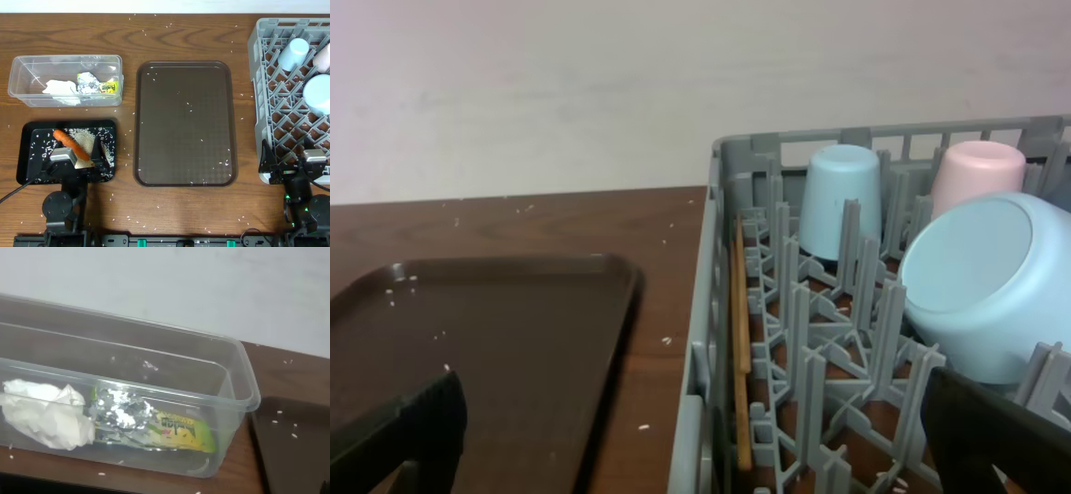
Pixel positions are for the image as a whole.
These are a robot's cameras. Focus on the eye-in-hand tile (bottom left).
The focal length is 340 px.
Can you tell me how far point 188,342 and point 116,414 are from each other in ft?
0.442

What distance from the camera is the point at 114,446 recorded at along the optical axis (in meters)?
0.303

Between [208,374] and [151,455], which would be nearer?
[151,455]

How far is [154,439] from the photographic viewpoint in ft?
0.964

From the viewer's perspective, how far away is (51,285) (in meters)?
0.604

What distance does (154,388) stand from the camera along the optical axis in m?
0.258

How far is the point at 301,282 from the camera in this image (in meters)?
0.575

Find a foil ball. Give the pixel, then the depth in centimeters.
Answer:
(115, 409), 27.2 centimeters

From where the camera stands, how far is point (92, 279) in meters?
0.594

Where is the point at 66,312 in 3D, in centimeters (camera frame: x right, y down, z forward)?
(-10.7, -6.3, 36.6)

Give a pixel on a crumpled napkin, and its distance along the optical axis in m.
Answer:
[42, 412], 0.284 m

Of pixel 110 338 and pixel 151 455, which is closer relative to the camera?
pixel 151 455

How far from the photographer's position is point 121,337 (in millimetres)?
375

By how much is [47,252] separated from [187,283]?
0.810 feet

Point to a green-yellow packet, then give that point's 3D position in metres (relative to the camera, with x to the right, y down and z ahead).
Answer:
(177, 431), at (0.010, 0.052, 0.286)

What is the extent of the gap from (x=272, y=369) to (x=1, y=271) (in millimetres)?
501

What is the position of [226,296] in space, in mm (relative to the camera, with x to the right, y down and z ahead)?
(107, -130, 593)

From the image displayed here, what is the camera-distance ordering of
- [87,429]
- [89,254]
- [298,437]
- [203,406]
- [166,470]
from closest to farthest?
[203,406], [87,429], [166,470], [298,437], [89,254]

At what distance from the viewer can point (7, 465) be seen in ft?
0.954

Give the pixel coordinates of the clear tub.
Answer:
(67, 366)

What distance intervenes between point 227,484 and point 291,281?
0.396 m
